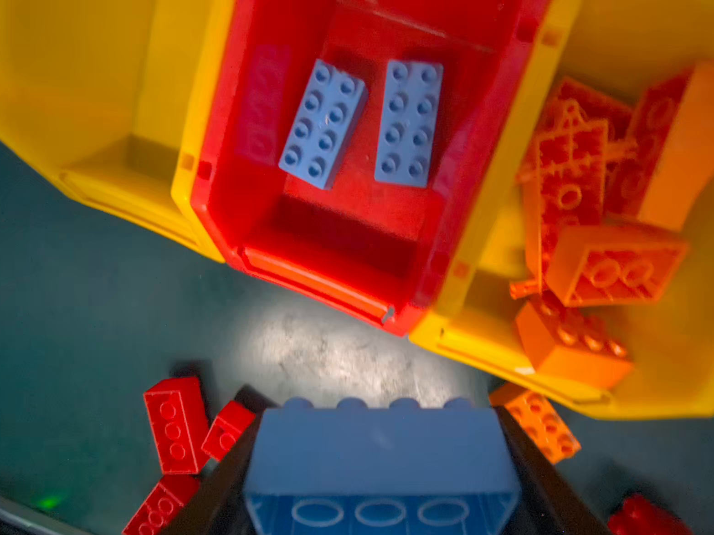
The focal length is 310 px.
Input: What size is the red lego at 175,405 along its longest edge?
(a) 0.072 metres (b) 0.146 metres (c) 0.209 metres (d) 0.102 metres
Output: a
Input: Set the gripper width for the blue brick at 336,94: how wide is it?
(a) 0.117 metres (b) 0.034 metres (c) 0.063 metres (d) 0.219 metres
Output: b
Input: what depth is the blue brick at 336,94 at
(a) 0.177 metres (b) 0.355 metres
Output: a
Input: Which one is more in the foreground, the yellow bin at 691,338 or the red lego at 175,405?
(a) the yellow bin (b) the red lego
Output: a
